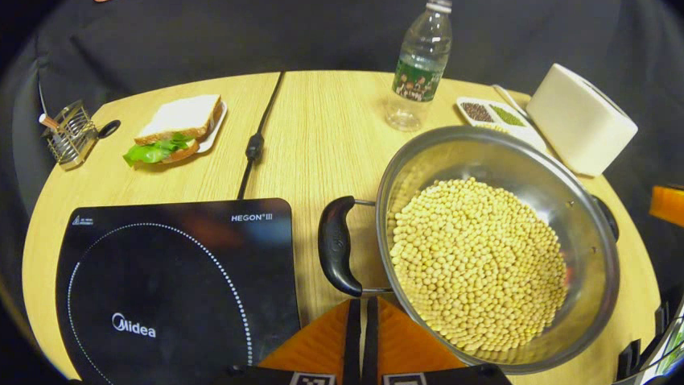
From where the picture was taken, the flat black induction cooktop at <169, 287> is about 13.7 centimeters away.
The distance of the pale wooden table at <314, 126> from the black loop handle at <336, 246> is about 21.6 centimeters.
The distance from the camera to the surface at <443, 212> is 22.7 centimeters.
